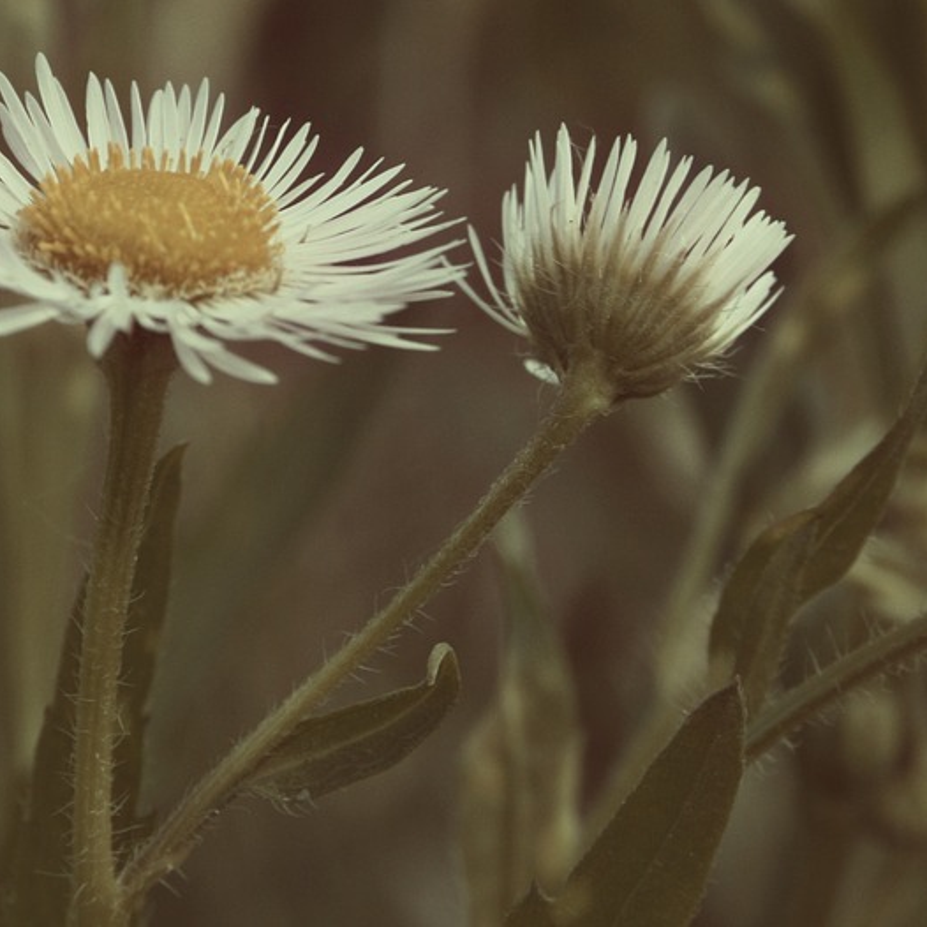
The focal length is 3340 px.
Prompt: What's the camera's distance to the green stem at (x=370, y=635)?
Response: ~10.8 centimetres

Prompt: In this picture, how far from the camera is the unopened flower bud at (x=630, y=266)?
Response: ~10.9 centimetres

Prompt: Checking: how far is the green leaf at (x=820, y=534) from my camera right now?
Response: ~11.7 centimetres

